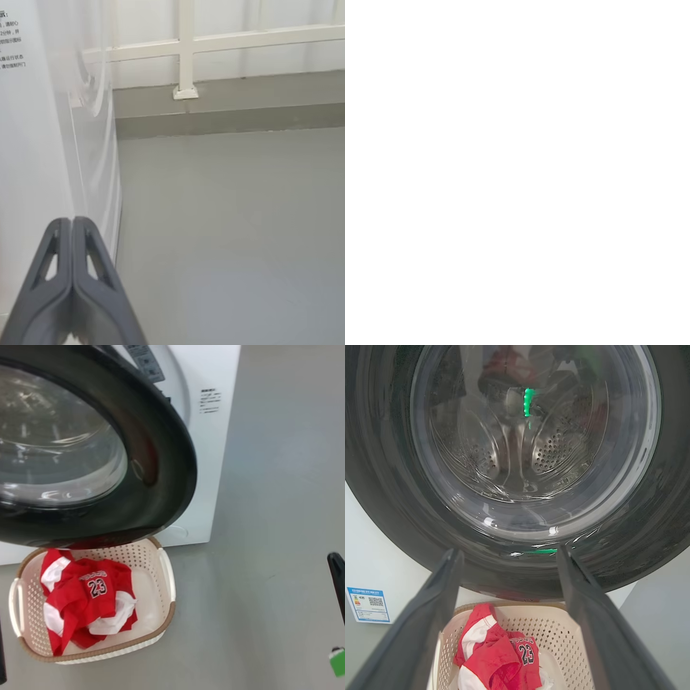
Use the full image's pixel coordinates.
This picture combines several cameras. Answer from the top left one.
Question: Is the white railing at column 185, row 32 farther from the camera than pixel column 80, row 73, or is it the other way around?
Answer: The white railing at column 185, row 32

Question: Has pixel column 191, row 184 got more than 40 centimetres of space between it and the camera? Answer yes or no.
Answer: Yes

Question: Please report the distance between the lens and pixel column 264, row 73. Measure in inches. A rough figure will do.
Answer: 48 inches

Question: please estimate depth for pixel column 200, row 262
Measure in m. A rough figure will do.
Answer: 0.72 metres

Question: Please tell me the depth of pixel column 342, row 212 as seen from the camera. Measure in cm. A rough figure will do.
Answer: 84 centimetres

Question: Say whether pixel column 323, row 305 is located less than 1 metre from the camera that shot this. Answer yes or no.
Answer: Yes

